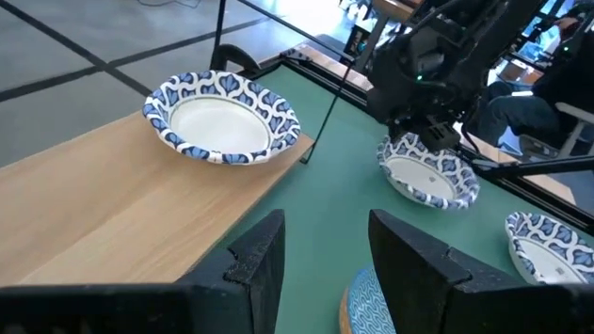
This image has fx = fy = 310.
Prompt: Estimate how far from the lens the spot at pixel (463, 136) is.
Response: I'd say 727 mm.

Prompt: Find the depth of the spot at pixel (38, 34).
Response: Its depth is about 2021 mm.

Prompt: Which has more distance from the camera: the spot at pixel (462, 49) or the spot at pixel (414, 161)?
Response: The spot at pixel (414, 161) is the farther one.

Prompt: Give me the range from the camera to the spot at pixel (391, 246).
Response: Depth: 85 mm.

